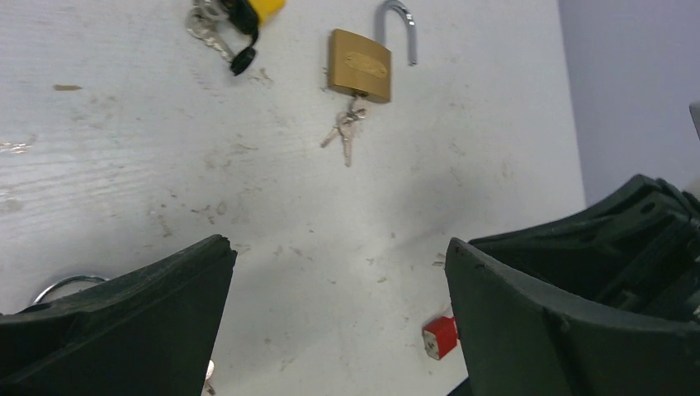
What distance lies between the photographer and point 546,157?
21.97 inches

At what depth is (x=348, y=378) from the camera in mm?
315

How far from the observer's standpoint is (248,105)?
27.0cm

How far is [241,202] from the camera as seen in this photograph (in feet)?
0.865

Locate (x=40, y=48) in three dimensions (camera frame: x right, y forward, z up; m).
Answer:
(-0.172, 0.197, 0.086)

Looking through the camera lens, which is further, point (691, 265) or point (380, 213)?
point (380, 213)

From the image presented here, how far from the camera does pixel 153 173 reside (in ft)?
0.753

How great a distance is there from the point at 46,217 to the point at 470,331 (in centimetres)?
22.5

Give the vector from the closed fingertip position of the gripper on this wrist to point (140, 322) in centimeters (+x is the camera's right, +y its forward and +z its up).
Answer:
(-4.5, -6.4, -1.2)

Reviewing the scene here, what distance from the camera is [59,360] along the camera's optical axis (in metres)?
0.062

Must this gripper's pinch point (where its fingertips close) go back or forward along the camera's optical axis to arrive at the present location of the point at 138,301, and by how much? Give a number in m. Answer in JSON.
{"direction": "back", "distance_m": 0.065}

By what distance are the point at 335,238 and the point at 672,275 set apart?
0.729 ft

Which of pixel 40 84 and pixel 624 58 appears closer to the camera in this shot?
pixel 40 84

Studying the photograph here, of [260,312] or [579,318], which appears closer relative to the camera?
[579,318]

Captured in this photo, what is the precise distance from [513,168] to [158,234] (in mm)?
448

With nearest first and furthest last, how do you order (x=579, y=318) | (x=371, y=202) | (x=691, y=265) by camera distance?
(x=579, y=318) < (x=691, y=265) < (x=371, y=202)

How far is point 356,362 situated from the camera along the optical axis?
0.321 m

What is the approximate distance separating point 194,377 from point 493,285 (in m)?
0.096

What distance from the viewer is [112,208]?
0.215 m

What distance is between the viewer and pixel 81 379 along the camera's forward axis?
0.221ft

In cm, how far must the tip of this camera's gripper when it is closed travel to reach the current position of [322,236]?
15.6

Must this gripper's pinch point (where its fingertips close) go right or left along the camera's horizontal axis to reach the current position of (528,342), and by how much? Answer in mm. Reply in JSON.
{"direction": "right", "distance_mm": 44}

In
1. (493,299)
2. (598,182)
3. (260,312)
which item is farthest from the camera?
(598,182)

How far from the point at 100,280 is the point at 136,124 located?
0.098m

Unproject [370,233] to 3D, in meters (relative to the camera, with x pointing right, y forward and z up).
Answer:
(0.021, 0.337, -0.030)

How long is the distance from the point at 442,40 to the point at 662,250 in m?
0.320

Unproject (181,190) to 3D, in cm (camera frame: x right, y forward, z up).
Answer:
(-11.2, 23.9, 0.8)
